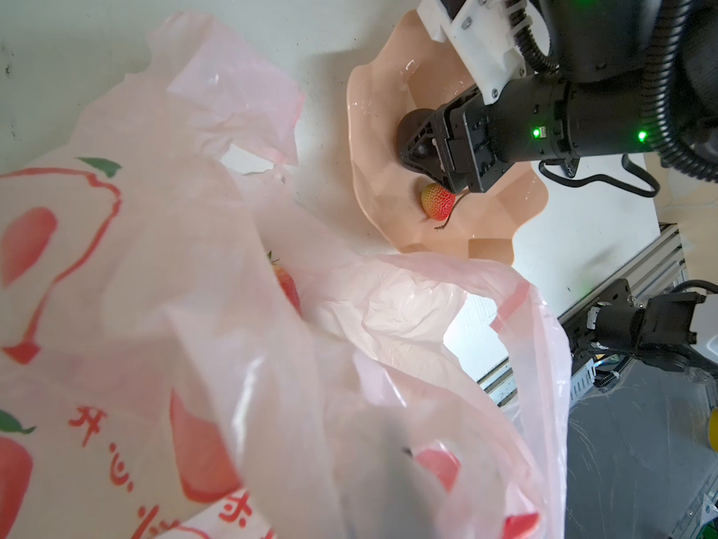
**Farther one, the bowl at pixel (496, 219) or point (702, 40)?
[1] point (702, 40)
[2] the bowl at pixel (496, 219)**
2

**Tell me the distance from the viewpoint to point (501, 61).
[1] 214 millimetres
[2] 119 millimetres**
1

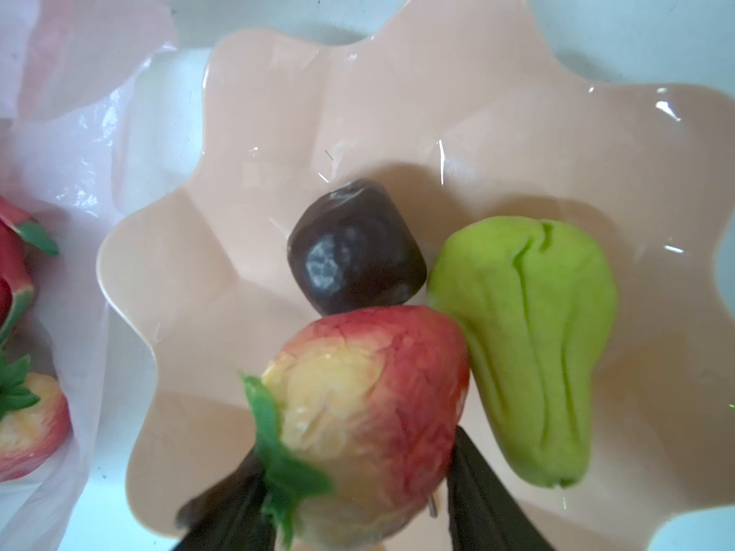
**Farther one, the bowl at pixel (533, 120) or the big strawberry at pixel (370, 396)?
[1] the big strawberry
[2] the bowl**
2

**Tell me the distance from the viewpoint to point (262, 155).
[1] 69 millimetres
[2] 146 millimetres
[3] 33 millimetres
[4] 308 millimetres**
2

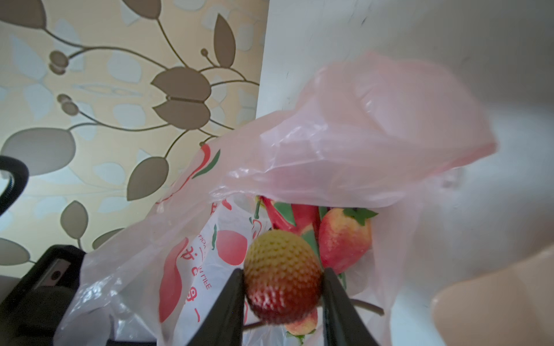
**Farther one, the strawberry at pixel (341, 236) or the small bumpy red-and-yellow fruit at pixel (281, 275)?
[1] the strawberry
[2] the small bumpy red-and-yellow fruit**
1

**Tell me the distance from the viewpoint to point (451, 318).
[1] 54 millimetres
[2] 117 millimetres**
2

